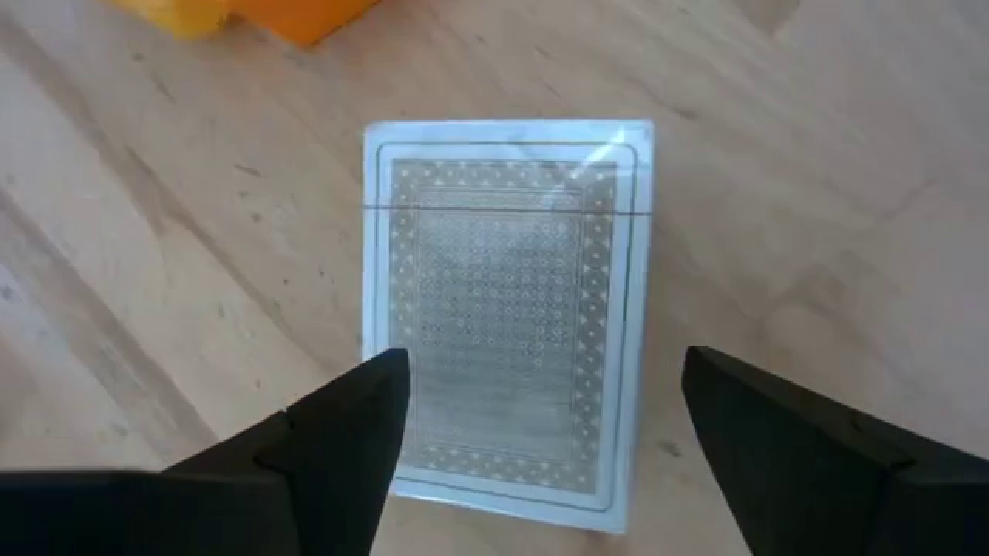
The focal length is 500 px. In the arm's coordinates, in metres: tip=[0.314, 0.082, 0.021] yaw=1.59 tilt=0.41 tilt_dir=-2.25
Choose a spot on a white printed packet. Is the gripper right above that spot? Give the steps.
White printed packet: at (507, 315)
Going straight down, the gripper lands at: (548, 361)
Error right in the image ≈ -0.010 m
Error up in the image ≈ 0.010 m
Image right, in the arm's axes = (cos(yaw), sin(yaw)) = (cos(1.59), sin(1.59)) = (-0.019, 1.000)
Image up, in the arm's axes = (-sin(yaw), cos(yaw)) = (-1.000, -0.019)
Move = error right * image right + error up * image up = -0.010 * (-0.019, 1.000) + 0.010 * (-1.000, -0.019) = (-0.010, -0.010) m
Target = tip + move = (0.314, 0.082) + (-0.010, -0.010) = (0.304, 0.072) m
Distance to move = sqrt((-0.010)^2 + (-0.010)^2) = 0.014 m
Lined up (within 0.02 m)? 0.014 < 0.02, so yes
